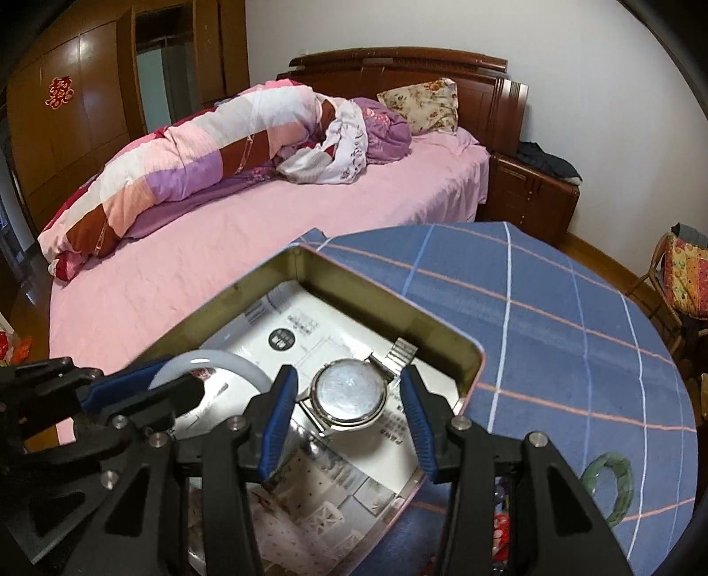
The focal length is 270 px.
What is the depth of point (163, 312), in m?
0.414
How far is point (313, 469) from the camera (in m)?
0.130
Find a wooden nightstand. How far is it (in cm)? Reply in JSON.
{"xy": [532, 200], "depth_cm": 112.7}
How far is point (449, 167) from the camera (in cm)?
93.8
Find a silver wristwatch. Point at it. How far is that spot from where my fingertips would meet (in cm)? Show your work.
Where the fingertips would meet: at (347, 378), depth ≈ 12.9 cm
Silver wristwatch: at (345, 397), depth ≈ 11.6 cm
Ahead = object depth - fingertip depth = 11.6 - 12.9 = -1.3 cm
Right of the fingertips ≈ -0.1 cm
Down from the fingertips ≈ 0.5 cm
Straight-line distance = √(ahead² + right² + down²) = √((-1.3)² + (-0.1)² + 0.5²) = 1.4 cm
